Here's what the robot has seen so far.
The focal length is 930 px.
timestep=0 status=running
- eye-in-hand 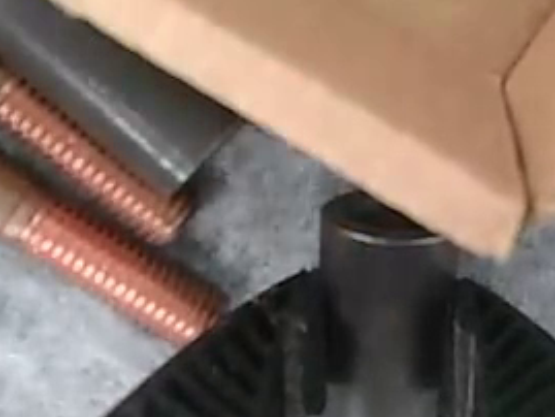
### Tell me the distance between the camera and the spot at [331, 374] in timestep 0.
0.125 m, roughly.

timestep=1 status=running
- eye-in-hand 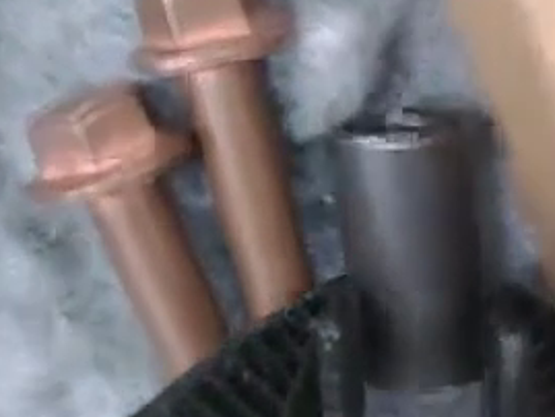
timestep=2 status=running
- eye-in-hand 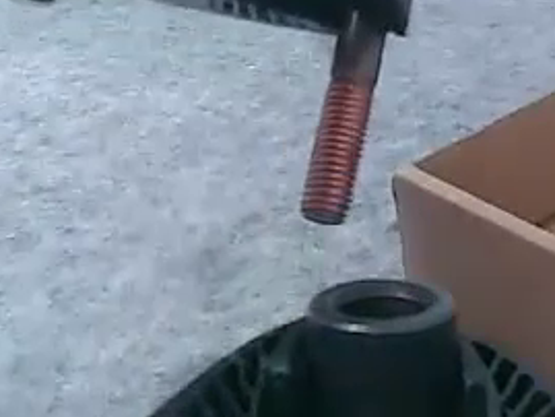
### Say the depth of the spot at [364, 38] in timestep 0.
About 0.102 m from the camera.

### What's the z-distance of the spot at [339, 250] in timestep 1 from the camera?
About 0.125 m.

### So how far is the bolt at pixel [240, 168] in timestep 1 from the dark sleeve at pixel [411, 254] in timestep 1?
Roughly 0.024 m in a straight line.

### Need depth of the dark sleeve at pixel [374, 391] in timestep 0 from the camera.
The dark sleeve at pixel [374, 391] in timestep 0 sits about 0.123 m away.

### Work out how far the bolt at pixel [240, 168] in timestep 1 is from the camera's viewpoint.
Roughly 0.117 m.

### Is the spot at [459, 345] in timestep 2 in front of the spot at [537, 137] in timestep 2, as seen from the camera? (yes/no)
Yes

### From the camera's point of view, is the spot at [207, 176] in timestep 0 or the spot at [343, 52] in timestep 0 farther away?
The spot at [207, 176] in timestep 0 is more distant.

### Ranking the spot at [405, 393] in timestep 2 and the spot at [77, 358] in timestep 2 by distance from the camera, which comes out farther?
The spot at [77, 358] in timestep 2 sits farther back.

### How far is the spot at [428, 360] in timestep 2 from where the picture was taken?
Estimated at 0.114 m.

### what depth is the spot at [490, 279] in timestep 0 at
Roughly 0.134 m.

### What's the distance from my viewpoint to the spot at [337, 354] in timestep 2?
Estimated at 0.114 m.

